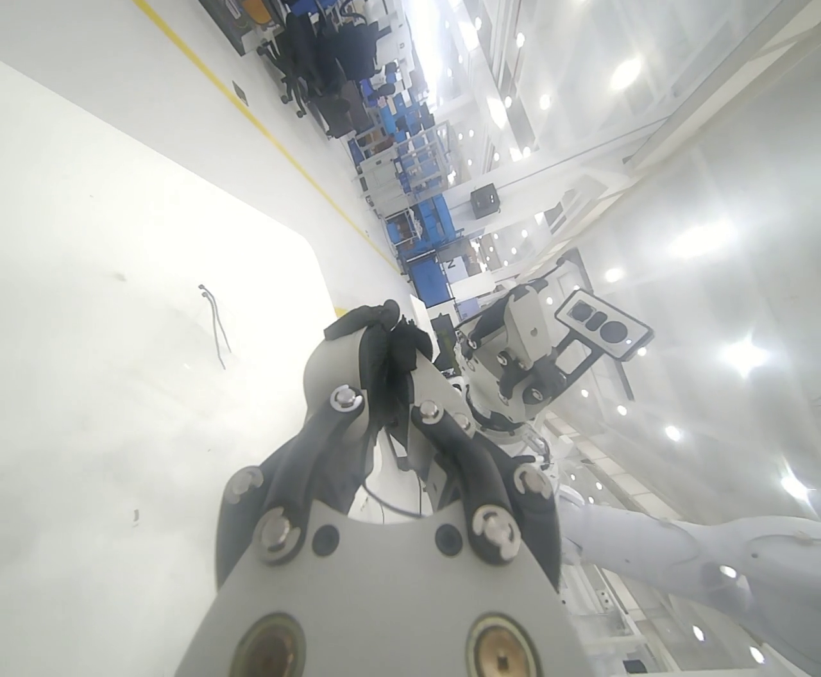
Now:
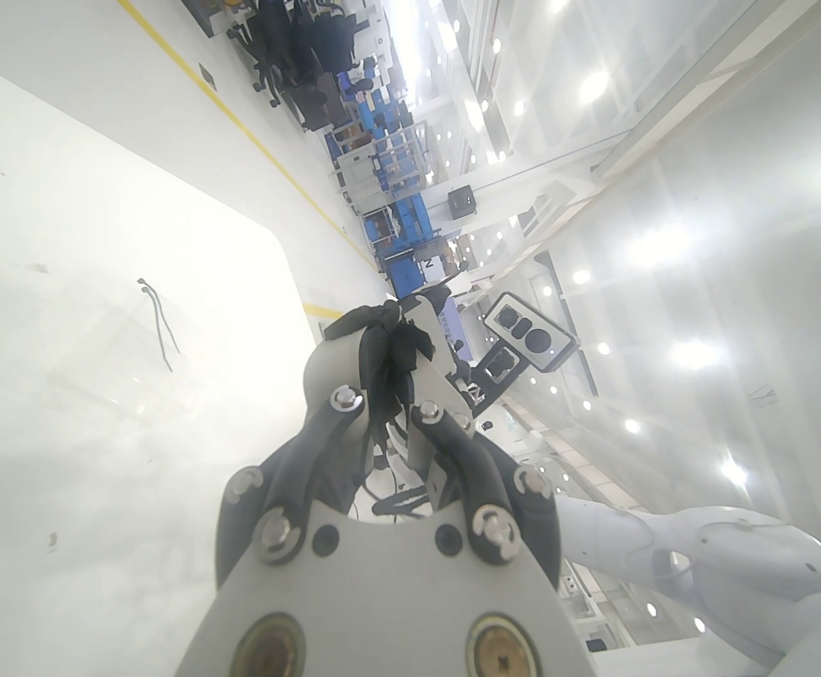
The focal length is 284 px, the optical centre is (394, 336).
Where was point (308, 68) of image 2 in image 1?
[332, 78]
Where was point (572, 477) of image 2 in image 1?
[606, 485]
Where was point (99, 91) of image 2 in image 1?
[147, 114]
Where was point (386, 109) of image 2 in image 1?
[407, 112]
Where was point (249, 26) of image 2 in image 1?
[277, 42]
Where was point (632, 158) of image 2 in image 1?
[669, 147]
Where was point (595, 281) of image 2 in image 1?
[629, 279]
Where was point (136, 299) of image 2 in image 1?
[198, 304]
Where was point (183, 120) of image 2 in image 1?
[219, 135]
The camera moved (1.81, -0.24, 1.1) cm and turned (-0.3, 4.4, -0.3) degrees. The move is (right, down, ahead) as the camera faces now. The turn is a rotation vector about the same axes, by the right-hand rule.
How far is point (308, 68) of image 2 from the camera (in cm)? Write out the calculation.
Match in image 1: (332, 78)
Lens distortion: small
With the camera's turn undone = (332, 78) rotated by (0.3, -4.4, 0.3) degrees = (310, 70)
Shift in x = 310 - 308 = 2 px, too small to triangulate
Depth by eye ~ 278.4 cm
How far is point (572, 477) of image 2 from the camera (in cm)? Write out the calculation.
Match in image 1: (606, 485)
Lens distortion: small
With the camera's turn undone = (606, 485) rotated by (0.3, -4.4, 0.3) degrees = (573, 477)
Shift in x = 573 - 572 = 1 px, too small to triangulate
Depth by eye ~ 619.4 cm
